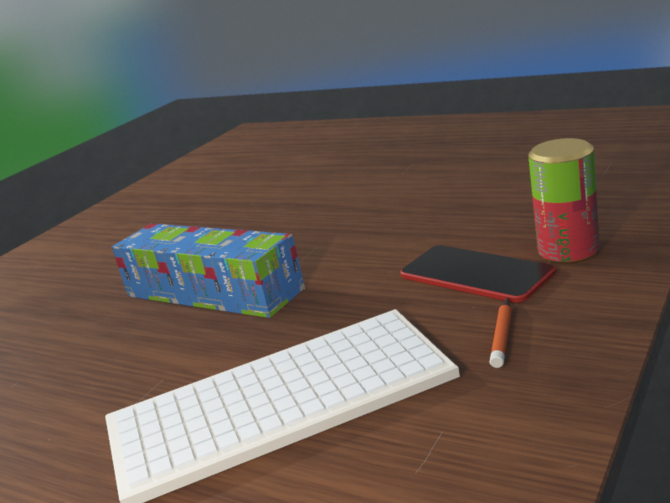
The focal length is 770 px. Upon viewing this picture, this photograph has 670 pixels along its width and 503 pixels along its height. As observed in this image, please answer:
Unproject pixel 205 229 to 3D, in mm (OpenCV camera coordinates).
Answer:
(-158, -27, 947)

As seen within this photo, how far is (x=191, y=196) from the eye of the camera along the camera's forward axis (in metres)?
1.309

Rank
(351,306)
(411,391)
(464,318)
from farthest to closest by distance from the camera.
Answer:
1. (351,306)
2. (464,318)
3. (411,391)

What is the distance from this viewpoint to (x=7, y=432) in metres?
0.750

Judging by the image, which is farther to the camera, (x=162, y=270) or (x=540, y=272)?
(x=162, y=270)

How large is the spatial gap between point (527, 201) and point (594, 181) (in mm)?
204

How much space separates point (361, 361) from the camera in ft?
2.327

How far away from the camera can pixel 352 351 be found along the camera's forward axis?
0.728 m

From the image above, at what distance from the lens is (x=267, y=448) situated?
2.092ft

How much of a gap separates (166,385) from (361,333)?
7.93 inches

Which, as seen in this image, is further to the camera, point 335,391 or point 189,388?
point 189,388

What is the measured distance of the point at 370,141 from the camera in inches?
55.07

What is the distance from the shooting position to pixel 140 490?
0.610 meters

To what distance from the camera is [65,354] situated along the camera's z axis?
2.870 ft

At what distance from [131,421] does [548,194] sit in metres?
0.471

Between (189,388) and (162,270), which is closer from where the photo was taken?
(189,388)

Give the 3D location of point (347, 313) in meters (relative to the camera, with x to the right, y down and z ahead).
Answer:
(0.014, 0.066, 0.833)

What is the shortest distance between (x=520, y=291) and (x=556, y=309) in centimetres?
4.4

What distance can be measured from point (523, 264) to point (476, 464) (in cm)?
31.1

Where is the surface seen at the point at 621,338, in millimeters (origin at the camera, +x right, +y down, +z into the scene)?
(256, 77, 692)

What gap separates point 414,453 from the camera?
606 mm

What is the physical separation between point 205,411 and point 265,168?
747mm

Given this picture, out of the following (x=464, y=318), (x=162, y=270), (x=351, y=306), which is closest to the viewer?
(x=464, y=318)
